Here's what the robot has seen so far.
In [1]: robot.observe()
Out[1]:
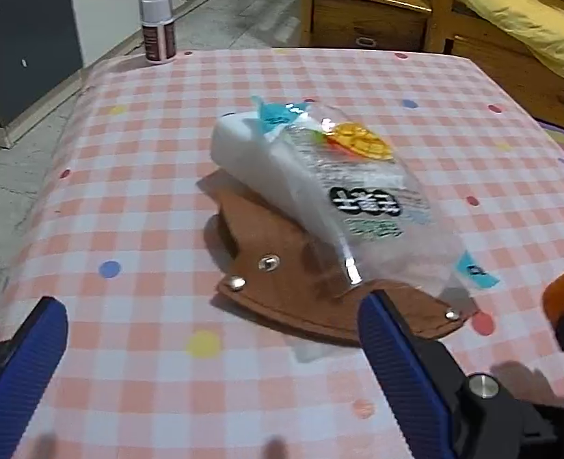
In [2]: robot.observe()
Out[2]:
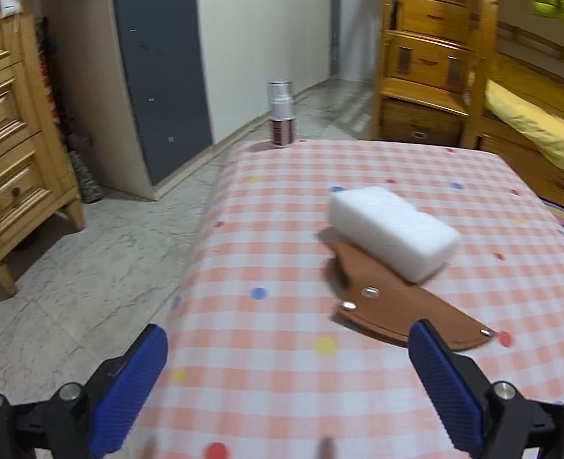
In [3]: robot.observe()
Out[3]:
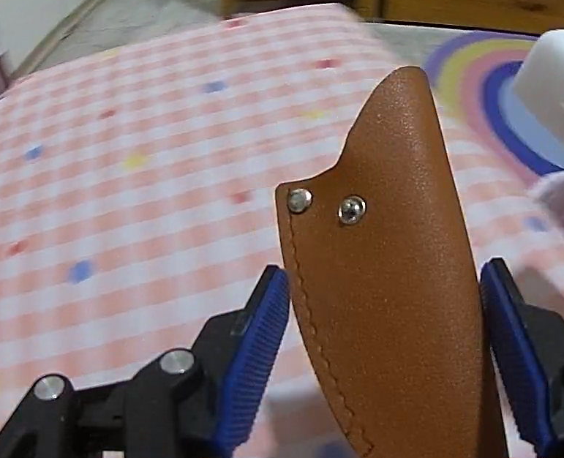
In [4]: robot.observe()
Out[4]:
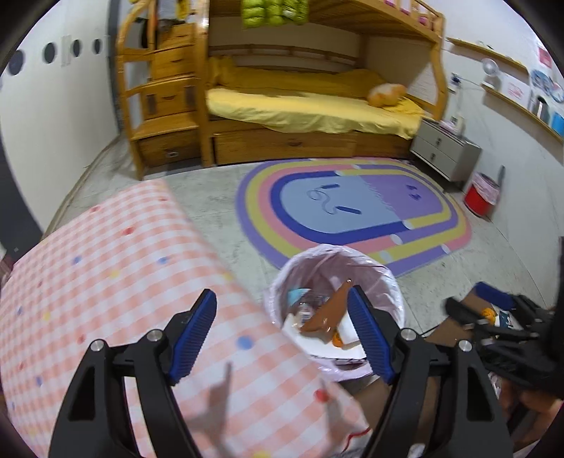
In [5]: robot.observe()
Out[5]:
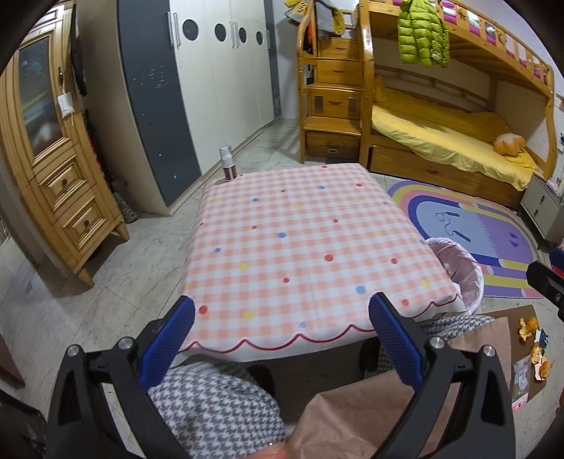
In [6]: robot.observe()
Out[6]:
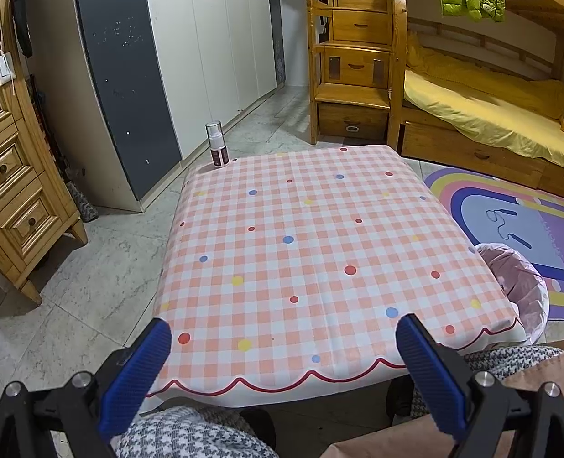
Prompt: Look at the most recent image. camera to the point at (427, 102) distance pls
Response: Maybe 1158mm.

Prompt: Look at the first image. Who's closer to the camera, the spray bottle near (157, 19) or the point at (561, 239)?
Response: I'd say the point at (561, 239).

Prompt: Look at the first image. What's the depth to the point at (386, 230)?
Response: I'd estimate 187mm.

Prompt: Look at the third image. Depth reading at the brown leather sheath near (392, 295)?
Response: Roughly 110mm.

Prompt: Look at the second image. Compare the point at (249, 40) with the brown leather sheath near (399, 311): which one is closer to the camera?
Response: The brown leather sheath near (399, 311) is closest.

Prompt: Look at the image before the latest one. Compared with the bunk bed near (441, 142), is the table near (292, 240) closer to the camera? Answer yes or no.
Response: yes

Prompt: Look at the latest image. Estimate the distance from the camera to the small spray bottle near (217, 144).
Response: It's about 541mm away.

